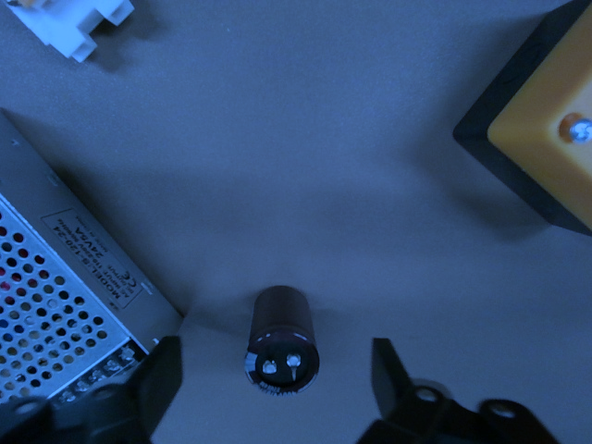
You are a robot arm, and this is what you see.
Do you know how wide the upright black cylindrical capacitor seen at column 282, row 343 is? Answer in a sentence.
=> The physical width of the upright black cylindrical capacitor seen at column 282, row 343 comes out to 2.7 cm.
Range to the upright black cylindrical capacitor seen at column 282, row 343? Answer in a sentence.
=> In camera coordinates, the upright black cylindrical capacitor seen at column 282, row 343 has a depth of 14.0 cm.
